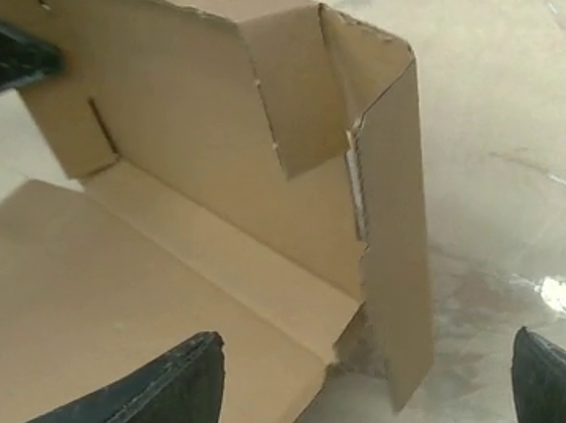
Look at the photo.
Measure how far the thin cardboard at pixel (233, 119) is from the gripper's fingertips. Around 13.6 centimeters to the thin cardboard at pixel (233, 119).
